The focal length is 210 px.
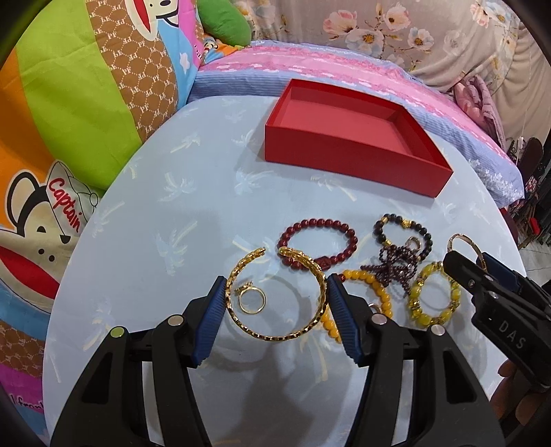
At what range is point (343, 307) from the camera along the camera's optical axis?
0.270ft

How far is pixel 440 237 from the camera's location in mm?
192

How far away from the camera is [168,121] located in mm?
314

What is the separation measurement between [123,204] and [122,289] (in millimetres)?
102

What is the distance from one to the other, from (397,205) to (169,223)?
24.4cm

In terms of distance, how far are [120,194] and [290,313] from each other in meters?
0.227

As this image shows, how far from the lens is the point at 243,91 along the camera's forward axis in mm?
423

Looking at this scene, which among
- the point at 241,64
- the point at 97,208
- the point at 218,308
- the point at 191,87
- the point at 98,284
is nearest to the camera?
the point at 218,308

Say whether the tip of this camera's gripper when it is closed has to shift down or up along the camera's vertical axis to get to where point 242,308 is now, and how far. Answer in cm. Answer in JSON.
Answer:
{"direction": "down", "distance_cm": 2.7}

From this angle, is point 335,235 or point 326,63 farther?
point 326,63

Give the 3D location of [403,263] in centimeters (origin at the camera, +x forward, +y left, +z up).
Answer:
(16.7, -11.7, -3.7)

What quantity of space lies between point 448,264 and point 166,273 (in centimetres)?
22.4

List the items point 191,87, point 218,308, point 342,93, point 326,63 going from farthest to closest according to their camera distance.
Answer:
point 326,63, point 191,87, point 342,93, point 218,308

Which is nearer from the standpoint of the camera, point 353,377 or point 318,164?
point 353,377

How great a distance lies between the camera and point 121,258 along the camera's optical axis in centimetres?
15.5

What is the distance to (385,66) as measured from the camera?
2.491ft

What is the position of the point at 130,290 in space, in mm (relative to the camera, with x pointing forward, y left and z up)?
(140, 121, -56)

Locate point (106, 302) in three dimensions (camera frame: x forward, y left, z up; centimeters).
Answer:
(12.9, 14.5, -6.8)

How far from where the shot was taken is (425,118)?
0.399 m

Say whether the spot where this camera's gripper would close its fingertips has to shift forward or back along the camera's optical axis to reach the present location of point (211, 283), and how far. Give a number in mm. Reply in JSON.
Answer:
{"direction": "forward", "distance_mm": 22}

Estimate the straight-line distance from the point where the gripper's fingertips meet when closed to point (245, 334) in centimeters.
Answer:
4.8

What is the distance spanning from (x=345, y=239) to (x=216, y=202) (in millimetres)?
128

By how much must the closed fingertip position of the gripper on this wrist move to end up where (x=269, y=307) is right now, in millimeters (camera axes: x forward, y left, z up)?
(15, 4, -26)

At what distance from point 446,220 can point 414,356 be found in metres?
0.236

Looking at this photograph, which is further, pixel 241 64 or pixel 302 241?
pixel 241 64

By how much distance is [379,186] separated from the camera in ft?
0.762

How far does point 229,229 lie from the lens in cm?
18.4
